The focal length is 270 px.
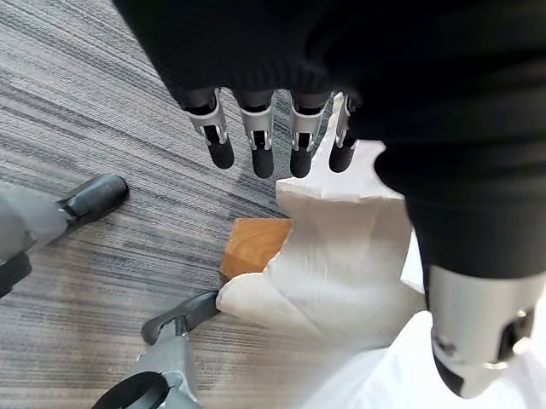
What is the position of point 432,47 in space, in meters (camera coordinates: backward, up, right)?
(-0.044, 0.029, 0.025)

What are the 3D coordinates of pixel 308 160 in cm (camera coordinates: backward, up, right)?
(-18.7, 4.1, 2.1)

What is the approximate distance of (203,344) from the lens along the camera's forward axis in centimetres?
61.2

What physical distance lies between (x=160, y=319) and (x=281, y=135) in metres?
0.497

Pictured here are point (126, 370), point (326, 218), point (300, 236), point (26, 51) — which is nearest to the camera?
point (326, 218)

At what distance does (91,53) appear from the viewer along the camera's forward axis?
0.496 metres

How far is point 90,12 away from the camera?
0.491 metres

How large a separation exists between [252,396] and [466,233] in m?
0.773

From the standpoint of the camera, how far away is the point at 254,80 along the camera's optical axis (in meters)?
0.072

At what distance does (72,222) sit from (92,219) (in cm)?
3.6

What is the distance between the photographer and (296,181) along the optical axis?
360 millimetres

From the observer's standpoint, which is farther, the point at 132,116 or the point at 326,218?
the point at 132,116

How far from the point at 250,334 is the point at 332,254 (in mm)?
457

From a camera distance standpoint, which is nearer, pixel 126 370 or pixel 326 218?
pixel 326 218

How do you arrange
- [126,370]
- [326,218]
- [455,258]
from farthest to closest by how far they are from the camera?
1. [126,370]
2. [326,218]
3. [455,258]

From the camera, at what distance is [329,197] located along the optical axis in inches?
11.50

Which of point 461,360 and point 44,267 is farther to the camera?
point 44,267

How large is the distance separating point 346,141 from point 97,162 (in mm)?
530

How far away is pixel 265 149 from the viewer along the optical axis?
16.7 centimetres

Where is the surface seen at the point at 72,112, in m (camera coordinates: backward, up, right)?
(-0.490, 0.195, -0.377)

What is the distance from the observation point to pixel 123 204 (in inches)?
20.94

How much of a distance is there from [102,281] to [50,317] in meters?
0.103

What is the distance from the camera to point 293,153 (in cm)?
18.3
